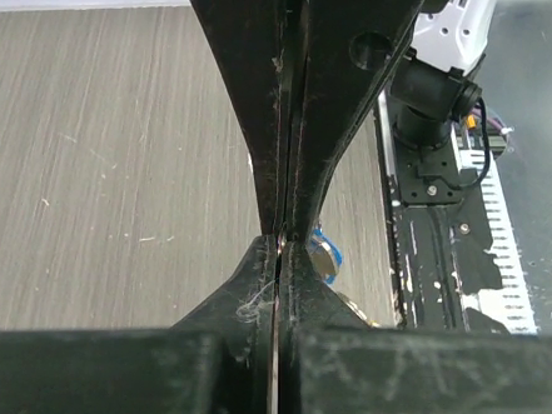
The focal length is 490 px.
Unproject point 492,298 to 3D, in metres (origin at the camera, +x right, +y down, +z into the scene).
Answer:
(0.220, 0.093, 0.497)

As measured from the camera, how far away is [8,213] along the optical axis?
571 mm

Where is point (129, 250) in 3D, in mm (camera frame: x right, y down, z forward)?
(-161, 48, 543)

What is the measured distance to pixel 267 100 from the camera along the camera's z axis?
110 millimetres

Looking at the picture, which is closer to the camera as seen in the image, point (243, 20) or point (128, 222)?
point (243, 20)

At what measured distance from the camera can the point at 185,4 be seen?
721 millimetres

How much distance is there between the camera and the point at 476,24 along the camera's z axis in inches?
16.22

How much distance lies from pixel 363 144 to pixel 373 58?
506 millimetres

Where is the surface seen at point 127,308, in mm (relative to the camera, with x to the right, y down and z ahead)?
(-155, 105, 513)

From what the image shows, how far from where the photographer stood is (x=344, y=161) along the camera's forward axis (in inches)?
22.91

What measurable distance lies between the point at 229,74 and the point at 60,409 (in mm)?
85

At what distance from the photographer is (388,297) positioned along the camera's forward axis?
19.88 inches

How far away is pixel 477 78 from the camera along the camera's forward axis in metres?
0.630

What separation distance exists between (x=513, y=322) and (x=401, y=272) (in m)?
0.119

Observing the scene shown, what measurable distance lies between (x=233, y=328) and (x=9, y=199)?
58.7 centimetres

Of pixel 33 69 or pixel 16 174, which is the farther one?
pixel 33 69

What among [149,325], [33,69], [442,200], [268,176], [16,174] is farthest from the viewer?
[33,69]

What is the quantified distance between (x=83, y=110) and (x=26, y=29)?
193 mm

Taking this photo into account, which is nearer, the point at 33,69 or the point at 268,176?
the point at 268,176

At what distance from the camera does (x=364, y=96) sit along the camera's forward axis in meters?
0.103

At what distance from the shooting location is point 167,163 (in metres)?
0.593

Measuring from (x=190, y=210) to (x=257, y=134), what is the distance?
0.452 m

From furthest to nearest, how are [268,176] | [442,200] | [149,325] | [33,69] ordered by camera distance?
[33,69], [442,200], [149,325], [268,176]
